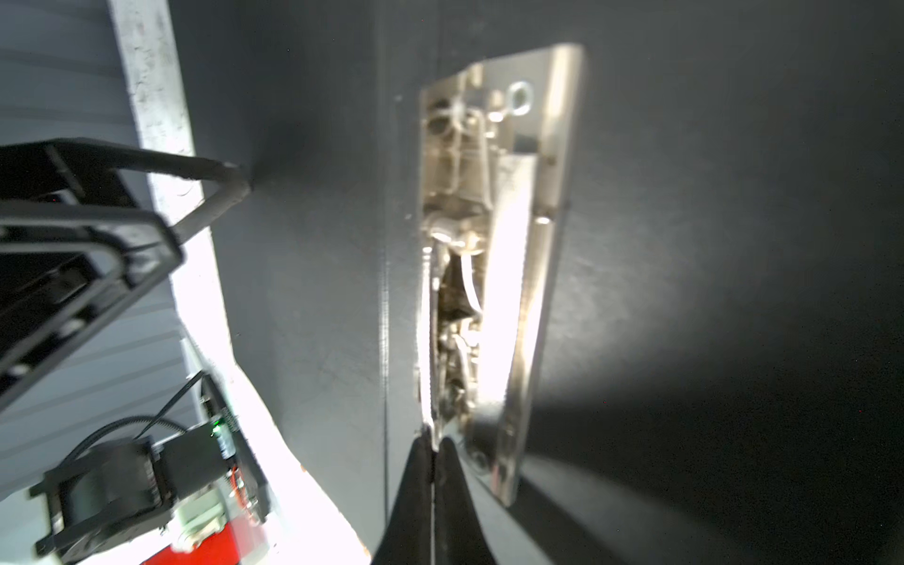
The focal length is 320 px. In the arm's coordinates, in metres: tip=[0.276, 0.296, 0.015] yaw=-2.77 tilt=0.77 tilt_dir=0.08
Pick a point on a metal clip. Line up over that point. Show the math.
Metal clip: at (469, 195)
Spot straight below the gripper: (449, 442)
Offset right in the picture ≈ 0.008 m
Offset up in the picture ≈ 0.071 m
Picture right, in the arm's axes = (cos(yaw), sin(yaw)) = (cos(-2.77), sin(-2.77)) = (-0.932, -0.363)
Picture up, in the arm's axes = (-sin(yaw), cos(yaw)) = (0.363, -0.932)
Move = offset right × picture right + offset up × picture up = 0.008 × (-0.932, -0.363) + 0.071 × (0.363, -0.932) = (0.018, -0.069) m
Goal = tip + move = (0.276, 0.296) + (0.018, -0.069) = (0.294, 0.227) m
Length of the move = √(0.018² + (-0.069)²) = 0.071 m
Lined up already (within 0.02 m)? 0.071 ≥ 0.02, so no
